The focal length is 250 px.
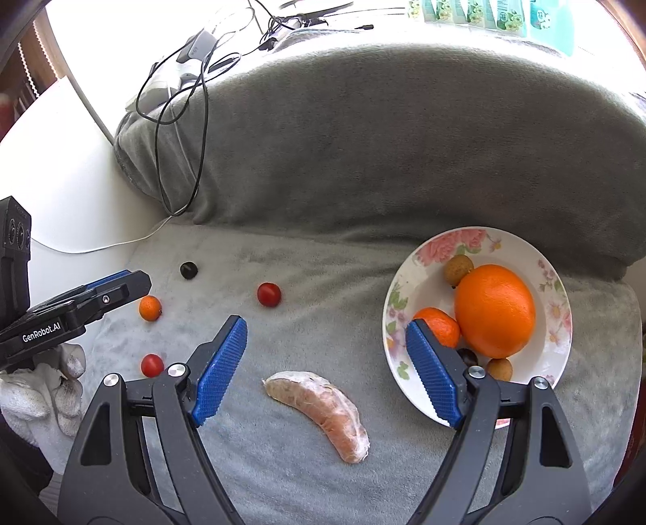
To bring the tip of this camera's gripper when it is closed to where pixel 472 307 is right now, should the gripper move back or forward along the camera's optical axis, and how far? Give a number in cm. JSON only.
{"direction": "forward", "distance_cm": 2.2}

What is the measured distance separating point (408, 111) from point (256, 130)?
0.465 ft

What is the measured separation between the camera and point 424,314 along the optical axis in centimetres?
16.8

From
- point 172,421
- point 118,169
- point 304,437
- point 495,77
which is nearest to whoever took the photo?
point 172,421

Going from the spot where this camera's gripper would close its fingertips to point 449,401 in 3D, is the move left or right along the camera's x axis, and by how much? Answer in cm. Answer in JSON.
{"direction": "right", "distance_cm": 4.0}

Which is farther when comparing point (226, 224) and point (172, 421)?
point (226, 224)

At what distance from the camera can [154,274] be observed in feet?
1.110

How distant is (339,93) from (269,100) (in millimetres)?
64

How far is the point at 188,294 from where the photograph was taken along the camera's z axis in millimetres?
296

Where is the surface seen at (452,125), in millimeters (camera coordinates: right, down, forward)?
(94, -94, 146)

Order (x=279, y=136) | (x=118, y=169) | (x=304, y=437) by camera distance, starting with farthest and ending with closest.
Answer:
1. (x=118, y=169)
2. (x=279, y=136)
3. (x=304, y=437)

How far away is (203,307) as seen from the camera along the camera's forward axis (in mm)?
278

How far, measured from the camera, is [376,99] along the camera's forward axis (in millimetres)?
155

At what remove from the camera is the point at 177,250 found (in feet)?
1.148

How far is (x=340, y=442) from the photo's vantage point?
153 millimetres

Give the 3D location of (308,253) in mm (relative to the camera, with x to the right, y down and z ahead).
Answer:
(-17, -2, 277)

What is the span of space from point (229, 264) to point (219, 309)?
62mm

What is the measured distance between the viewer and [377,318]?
218mm

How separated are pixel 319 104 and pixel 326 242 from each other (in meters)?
0.155

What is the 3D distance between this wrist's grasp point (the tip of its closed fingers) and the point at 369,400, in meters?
0.106

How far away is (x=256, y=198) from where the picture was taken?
0.307 metres

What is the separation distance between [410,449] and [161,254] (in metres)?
0.437

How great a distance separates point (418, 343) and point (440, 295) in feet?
0.412

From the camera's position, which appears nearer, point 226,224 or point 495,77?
point 495,77

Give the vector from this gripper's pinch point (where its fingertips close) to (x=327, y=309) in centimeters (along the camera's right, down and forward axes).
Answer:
(0.2, 1.6, 10.6)

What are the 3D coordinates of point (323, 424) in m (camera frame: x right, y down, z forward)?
(-0.001, 0.139, 0.169)
